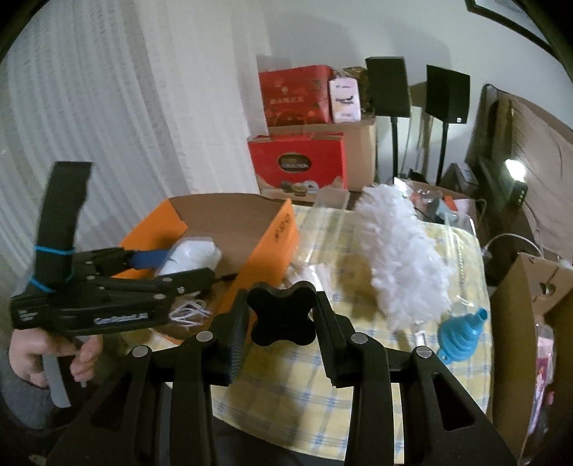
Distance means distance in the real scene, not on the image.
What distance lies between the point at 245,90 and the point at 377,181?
63.7cm

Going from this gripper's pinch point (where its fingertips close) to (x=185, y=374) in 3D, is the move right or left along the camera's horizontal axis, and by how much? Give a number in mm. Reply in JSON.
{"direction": "left", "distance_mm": 32}

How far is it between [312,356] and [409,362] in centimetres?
19.6

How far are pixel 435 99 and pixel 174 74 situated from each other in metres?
0.869

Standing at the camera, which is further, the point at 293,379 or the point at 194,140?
the point at 194,140

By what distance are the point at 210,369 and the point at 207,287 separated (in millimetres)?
110

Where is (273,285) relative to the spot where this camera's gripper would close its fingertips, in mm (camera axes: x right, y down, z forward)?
(-11, 30, 172)

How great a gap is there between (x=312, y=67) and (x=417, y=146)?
66.8cm

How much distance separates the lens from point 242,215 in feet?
1.298

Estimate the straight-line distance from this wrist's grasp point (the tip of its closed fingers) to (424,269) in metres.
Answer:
0.140

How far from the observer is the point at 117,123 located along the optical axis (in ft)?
1.145

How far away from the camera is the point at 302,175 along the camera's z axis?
0.714 meters

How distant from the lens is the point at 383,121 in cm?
81.9

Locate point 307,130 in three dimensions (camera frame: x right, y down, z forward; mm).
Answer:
(88, -357, 671)

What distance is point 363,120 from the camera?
0.647 m

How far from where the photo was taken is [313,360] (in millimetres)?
232

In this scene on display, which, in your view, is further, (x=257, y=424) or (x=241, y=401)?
(x=241, y=401)

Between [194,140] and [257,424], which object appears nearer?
[257,424]

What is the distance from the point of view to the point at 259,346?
257 mm

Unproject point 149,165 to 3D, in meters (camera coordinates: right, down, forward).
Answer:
(-0.316, -0.174, 0.445)

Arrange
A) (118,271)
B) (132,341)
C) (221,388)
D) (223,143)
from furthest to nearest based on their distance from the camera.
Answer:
(223,143) → (132,341) → (221,388) → (118,271)

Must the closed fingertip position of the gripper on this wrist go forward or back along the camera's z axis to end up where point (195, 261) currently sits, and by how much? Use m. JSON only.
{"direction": "forward", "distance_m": 0.066}

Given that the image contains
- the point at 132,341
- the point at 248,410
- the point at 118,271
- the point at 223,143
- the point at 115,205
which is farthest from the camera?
the point at 223,143

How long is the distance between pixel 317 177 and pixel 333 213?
12.32 inches

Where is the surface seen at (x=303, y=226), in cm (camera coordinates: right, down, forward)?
(4.4, -2.2, 41.4)

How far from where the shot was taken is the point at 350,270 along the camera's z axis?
1.055 feet

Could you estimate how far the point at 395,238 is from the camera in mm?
206
